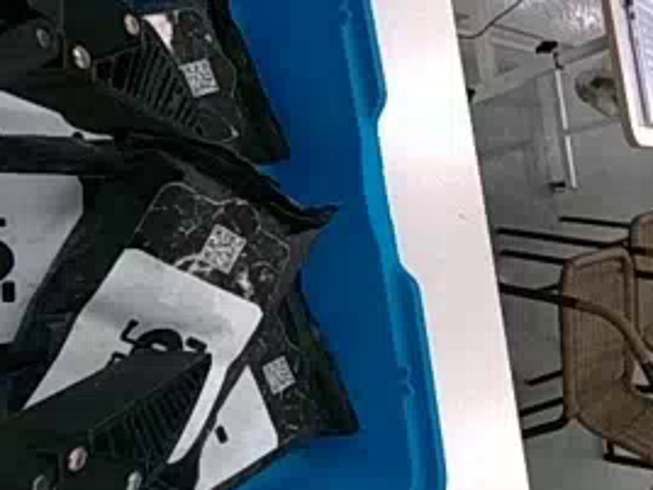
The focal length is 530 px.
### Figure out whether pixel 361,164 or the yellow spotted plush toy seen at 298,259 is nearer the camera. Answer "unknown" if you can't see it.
unknown

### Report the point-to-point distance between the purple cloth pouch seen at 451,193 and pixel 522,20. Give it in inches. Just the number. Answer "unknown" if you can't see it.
unknown

